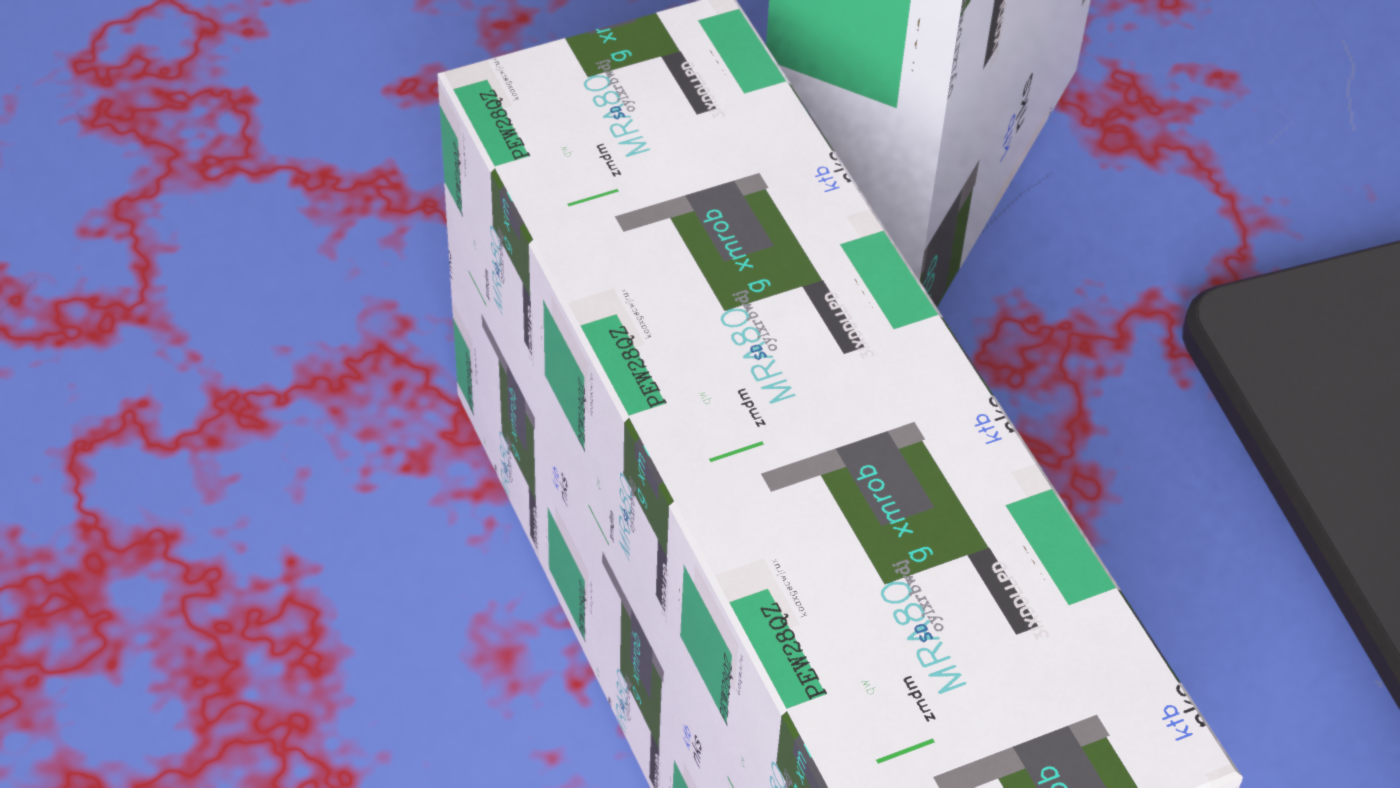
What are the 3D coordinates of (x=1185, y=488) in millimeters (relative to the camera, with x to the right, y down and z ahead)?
(92, 18, 486)

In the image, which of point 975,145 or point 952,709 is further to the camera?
point 975,145

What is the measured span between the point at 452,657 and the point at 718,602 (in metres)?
0.10

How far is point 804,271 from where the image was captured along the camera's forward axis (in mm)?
402

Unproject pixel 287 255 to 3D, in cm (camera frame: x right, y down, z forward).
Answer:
(-8.3, -2.8, 51.6)

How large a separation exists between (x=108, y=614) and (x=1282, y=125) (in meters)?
0.26

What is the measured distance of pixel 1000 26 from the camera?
466 millimetres

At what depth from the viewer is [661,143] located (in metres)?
0.42

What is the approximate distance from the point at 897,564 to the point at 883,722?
0.03 meters

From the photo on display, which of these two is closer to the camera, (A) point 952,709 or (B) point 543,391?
(A) point 952,709

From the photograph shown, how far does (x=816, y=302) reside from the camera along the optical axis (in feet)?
1.30

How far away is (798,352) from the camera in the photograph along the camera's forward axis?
0.39 meters

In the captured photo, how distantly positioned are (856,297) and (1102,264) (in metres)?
0.14

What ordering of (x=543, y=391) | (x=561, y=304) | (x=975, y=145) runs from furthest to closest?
(x=975, y=145)
(x=543, y=391)
(x=561, y=304)

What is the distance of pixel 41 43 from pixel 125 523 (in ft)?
0.43

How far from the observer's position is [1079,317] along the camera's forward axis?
512 millimetres

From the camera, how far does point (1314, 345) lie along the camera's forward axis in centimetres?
49.9

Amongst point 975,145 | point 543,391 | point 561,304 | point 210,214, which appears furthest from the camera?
point 210,214

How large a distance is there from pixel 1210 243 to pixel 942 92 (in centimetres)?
10.2

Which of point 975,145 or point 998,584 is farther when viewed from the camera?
point 975,145

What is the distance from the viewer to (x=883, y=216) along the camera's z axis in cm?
47.7

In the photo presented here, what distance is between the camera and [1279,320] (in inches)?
19.79

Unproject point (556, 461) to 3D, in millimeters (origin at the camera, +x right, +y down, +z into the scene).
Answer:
(-24, 11, 432)
